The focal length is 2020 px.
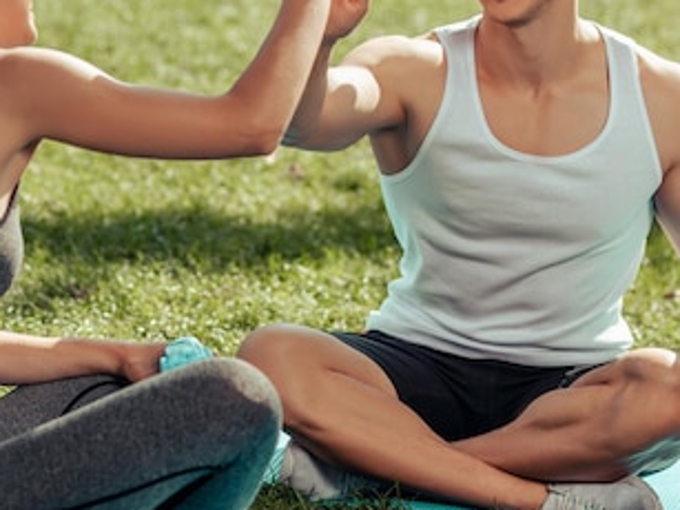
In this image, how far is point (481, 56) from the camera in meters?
4.76

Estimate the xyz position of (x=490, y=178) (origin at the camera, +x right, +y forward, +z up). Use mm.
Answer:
(345, 4622, 175)

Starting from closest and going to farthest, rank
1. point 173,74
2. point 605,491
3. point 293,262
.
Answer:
point 605,491 < point 293,262 < point 173,74

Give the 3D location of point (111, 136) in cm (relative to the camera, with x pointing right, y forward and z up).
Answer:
(-40, 354, 21)

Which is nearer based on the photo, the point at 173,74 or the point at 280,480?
the point at 280,480

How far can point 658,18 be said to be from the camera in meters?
10.9

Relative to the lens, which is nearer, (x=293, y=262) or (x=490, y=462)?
(x=490, y=462)

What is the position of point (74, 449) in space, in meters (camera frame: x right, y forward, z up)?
(-0.45, 3.42, -0.33)

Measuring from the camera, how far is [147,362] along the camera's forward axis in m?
4.05

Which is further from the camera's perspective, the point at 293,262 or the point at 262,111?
the point at 293,262

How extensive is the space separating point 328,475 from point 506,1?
45.0 inches

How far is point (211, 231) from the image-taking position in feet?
22.2

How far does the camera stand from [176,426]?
3.44 meters

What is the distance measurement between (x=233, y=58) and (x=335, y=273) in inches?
122

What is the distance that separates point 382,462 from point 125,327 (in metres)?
1.46

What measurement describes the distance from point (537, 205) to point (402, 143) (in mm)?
350

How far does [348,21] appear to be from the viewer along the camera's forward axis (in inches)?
158

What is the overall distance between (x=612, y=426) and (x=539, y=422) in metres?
0.17

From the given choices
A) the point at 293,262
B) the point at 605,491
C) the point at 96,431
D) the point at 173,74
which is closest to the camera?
the point at 96,431

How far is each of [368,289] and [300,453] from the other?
1813 mm

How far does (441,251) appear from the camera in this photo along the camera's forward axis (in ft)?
15.5

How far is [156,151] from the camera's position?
3571 mm

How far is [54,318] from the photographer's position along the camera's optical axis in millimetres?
5736
